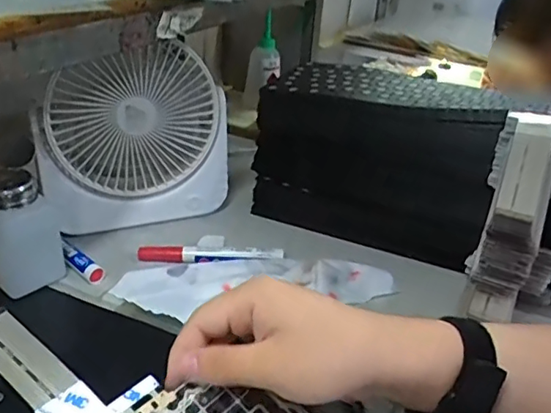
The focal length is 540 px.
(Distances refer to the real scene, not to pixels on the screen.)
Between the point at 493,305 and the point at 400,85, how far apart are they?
0.850 feet

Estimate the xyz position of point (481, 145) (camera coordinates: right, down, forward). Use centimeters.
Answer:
(19.4, -5.8, 51.1)

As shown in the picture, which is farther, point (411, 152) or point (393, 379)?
point (411, 152)

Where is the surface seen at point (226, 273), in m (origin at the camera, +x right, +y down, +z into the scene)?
(-0.046, 0.063, 0.507)

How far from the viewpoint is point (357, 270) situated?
532 mm

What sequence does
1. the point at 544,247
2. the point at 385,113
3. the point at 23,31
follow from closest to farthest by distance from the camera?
the point at 23,31, the point at 544,247, the point at 385,113

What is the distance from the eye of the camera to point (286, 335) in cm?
29.5

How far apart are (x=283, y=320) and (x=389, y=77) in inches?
14.57

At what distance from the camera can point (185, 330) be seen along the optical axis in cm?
31.7

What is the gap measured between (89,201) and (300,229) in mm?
227

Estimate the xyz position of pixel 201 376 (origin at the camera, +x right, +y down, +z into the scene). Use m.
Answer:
(-0.042, 0.096, 0.306)

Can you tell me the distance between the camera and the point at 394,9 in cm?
167.5

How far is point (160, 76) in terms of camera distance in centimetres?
50.9

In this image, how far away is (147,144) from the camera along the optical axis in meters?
0.545

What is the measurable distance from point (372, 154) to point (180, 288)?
0.745ft

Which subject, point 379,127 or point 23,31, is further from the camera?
point 379,127

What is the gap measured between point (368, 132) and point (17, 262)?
346 mm

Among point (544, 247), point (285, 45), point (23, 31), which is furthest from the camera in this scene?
point (285, 45)

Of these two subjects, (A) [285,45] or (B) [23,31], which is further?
(A) [285,45]

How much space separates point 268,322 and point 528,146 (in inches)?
10.65

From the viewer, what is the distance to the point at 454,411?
1.009ft

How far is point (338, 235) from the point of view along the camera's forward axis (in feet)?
1.955

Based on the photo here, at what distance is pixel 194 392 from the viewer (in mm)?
309
